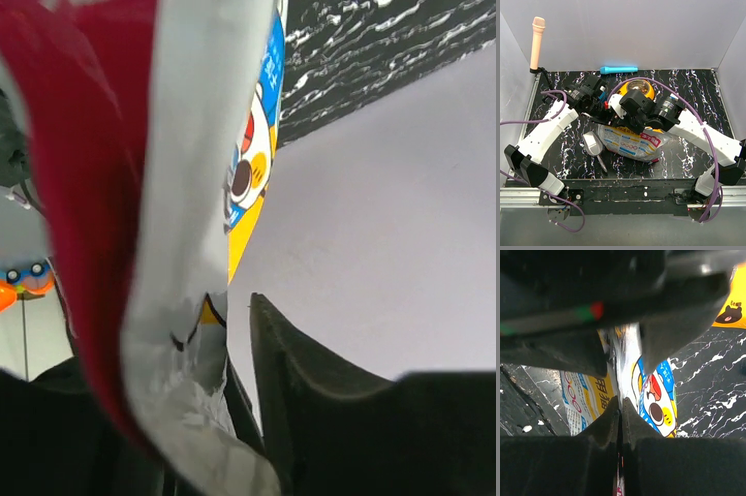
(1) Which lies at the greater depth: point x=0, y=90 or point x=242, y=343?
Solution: point x=242, y=343
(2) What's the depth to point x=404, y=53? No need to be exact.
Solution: 23 inches
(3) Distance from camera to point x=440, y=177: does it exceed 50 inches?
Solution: no
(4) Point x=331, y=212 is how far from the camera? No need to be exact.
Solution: 28 inches
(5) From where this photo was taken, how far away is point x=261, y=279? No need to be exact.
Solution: 29 inches
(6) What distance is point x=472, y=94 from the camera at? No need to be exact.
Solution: 27 inches
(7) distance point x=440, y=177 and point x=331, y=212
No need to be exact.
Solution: 7 inches
